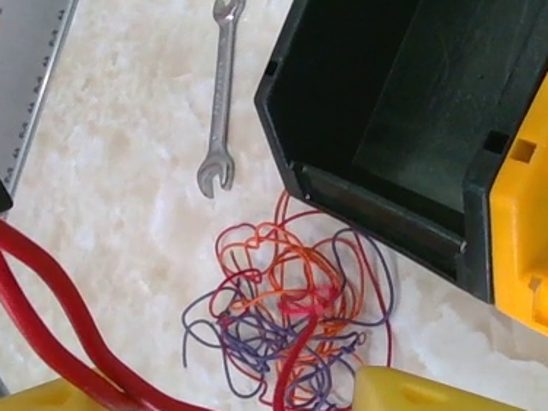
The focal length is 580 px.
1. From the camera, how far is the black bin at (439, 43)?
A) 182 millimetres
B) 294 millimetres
B)
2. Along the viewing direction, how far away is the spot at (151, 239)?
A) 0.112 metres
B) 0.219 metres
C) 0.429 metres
C)
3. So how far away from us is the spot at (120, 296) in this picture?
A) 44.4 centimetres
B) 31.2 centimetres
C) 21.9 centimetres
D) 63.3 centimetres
A)
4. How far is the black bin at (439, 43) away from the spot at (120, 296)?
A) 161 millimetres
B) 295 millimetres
B)
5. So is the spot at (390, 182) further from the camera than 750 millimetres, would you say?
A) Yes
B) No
B)
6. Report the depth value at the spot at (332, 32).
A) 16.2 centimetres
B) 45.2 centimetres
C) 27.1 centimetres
C)
